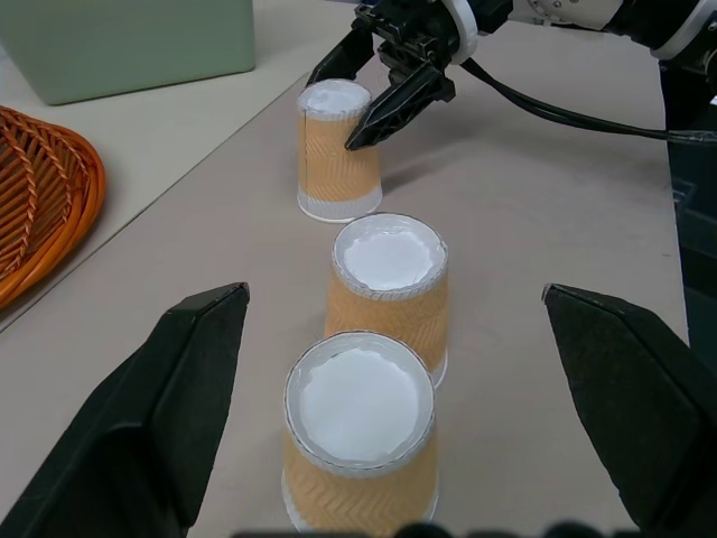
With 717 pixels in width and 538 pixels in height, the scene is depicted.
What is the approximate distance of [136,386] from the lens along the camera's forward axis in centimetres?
6.3

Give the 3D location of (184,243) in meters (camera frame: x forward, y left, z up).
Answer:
(0.321, 0.127, 0.020)

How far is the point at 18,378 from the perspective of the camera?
0.24m

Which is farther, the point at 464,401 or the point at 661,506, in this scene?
the point at 464,401

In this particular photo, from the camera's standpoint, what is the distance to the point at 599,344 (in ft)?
0.27

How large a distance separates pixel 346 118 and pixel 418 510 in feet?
0.76

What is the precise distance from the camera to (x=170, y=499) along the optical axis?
67mm

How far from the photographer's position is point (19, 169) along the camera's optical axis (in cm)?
29.7

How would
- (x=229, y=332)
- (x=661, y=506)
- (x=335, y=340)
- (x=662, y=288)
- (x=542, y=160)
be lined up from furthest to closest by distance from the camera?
(x=542, y=160) > (x=662, y=288) > (x=335, y=340) > (x=229, y=332) > (x=661, y=506)

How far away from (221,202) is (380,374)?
0.25 m

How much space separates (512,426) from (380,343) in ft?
0.35

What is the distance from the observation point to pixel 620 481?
75mm

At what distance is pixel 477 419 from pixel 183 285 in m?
0.20

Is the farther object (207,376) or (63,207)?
(63,207)

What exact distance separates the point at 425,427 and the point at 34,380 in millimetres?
227

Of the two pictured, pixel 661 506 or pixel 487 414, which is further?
pixel 487 414

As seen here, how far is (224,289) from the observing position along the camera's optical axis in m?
0.09

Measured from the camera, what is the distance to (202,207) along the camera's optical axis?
35.0 cm

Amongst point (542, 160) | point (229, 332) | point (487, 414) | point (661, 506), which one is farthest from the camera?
point (542, 160)

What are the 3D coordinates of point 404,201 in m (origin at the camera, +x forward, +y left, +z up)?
(0.352, -0.037, 0.056)

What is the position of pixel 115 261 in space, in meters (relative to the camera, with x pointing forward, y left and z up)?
(0.308, 0.170, 0.007)

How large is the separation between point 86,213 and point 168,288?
9.0 centimetres

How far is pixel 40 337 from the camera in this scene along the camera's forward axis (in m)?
0.26
